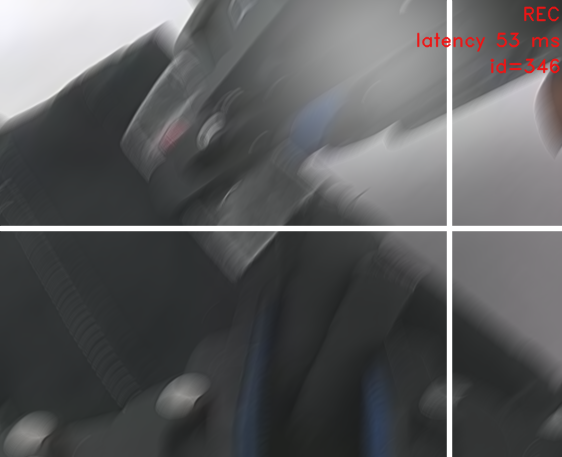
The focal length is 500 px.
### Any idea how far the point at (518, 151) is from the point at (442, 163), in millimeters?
33 mm

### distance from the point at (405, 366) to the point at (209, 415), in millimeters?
39 mm

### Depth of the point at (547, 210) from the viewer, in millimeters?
171 mm

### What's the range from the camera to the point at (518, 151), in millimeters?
190 mm

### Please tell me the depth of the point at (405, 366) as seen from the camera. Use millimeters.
95 mm

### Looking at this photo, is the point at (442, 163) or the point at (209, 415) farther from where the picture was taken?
the point at (442, 163)

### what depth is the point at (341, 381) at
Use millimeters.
102 mm

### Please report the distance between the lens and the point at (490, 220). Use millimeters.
176 mm

